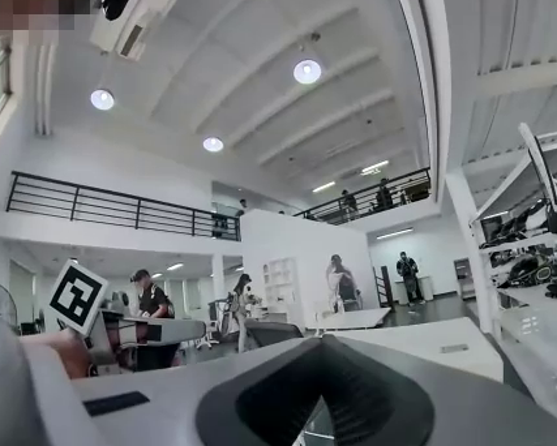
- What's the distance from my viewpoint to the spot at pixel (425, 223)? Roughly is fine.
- 439cm from the camera.
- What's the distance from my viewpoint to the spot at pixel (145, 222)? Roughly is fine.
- 452cm from the camera.
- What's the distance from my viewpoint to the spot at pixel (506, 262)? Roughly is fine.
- 115cm from the camera.
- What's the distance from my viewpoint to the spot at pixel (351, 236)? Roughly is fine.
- 388cm from the camera.
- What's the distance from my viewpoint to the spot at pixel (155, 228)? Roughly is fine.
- 469cm from the camera.
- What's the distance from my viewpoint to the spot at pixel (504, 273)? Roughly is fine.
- 112cm from the camera.
